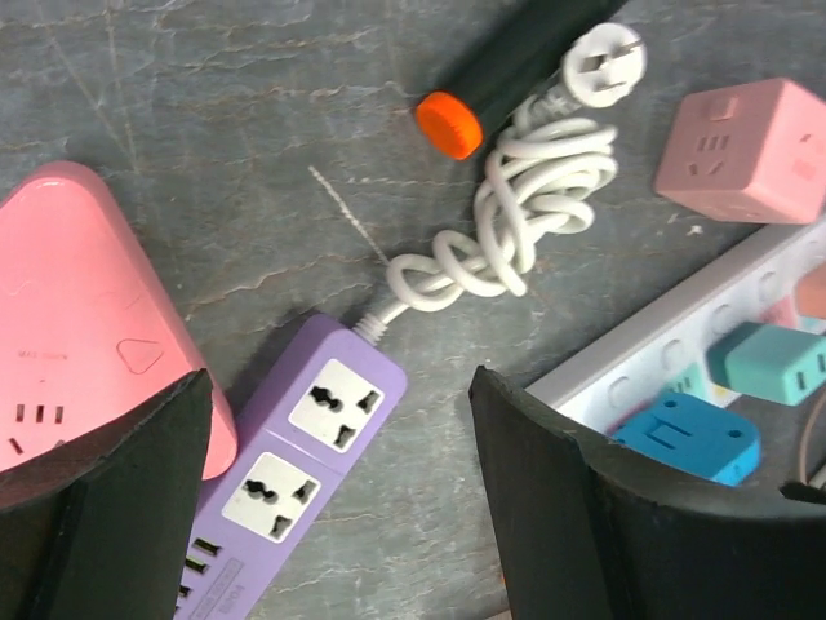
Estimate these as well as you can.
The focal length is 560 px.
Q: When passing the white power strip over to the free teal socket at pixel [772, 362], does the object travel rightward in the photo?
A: Yes
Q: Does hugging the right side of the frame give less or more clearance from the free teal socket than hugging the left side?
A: Less
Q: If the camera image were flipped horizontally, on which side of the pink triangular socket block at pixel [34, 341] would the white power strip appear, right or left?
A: Left
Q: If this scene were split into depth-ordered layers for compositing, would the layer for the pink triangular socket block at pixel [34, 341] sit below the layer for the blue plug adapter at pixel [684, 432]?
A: No
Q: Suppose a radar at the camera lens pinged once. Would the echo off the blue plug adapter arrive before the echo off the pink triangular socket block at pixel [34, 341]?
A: No
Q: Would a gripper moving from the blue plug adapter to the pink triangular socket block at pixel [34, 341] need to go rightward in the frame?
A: No
